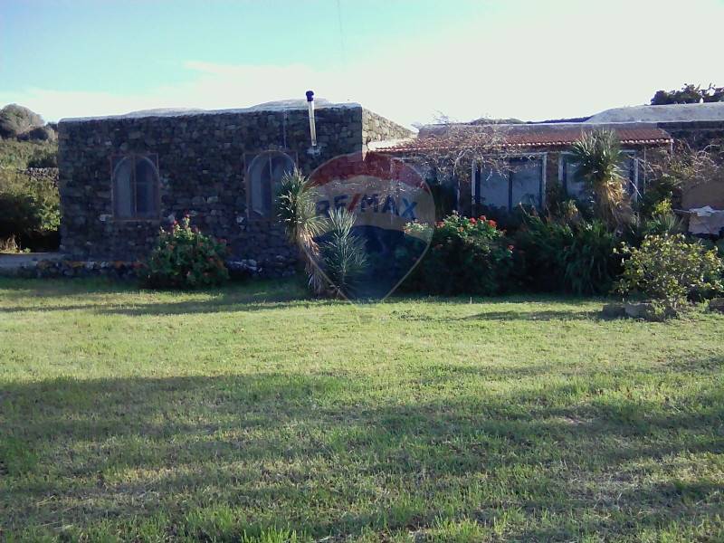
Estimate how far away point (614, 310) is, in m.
10.234
